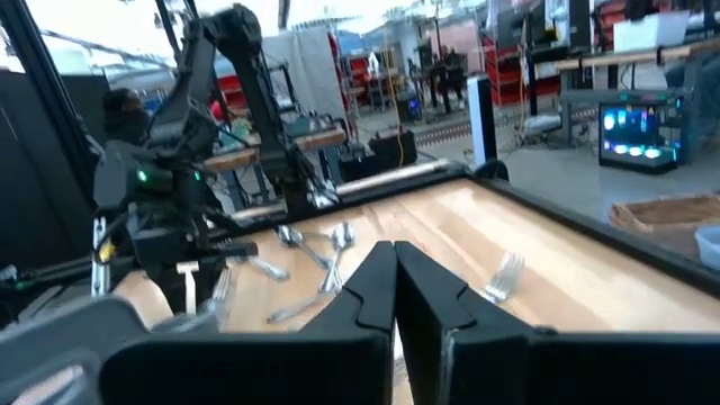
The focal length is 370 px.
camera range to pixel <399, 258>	3.7 in.
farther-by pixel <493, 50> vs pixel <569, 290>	178.0 in.
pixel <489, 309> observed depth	2.6 in.
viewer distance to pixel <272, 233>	28.9 in.
